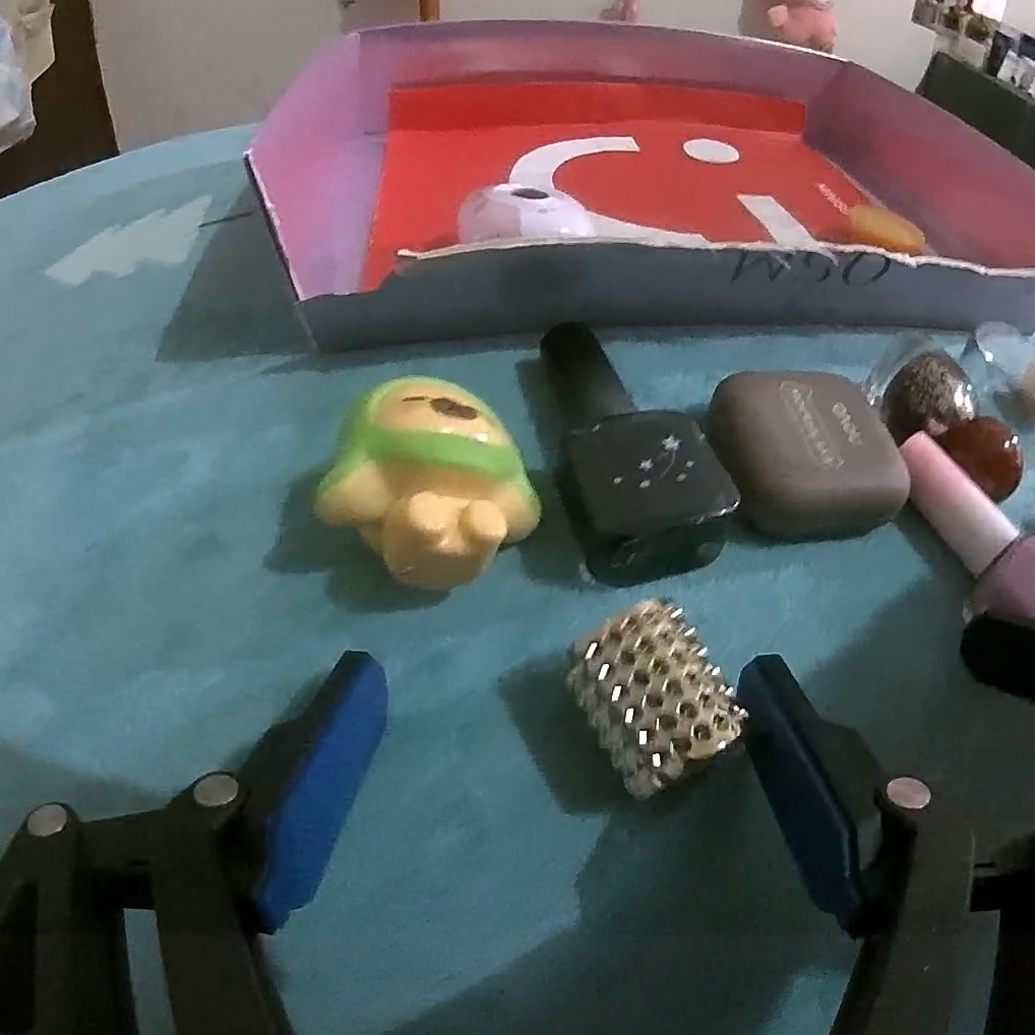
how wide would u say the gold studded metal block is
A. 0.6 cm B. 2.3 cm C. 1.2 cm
B
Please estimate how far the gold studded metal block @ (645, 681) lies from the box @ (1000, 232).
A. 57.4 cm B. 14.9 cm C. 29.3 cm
C
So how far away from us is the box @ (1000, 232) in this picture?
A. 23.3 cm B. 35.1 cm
A
